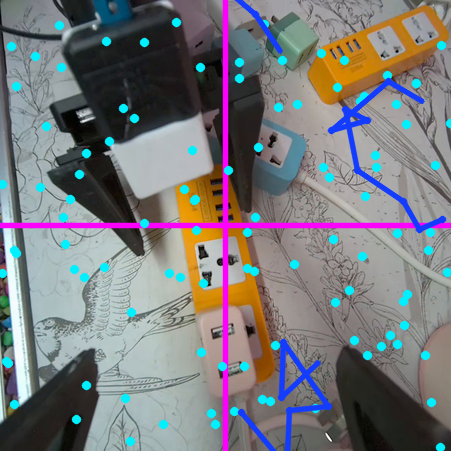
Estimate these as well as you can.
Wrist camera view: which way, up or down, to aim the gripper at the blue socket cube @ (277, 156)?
Up.
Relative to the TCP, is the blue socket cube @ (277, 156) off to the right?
Yep.
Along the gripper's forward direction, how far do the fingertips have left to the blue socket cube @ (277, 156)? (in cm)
Around 16.8cm.
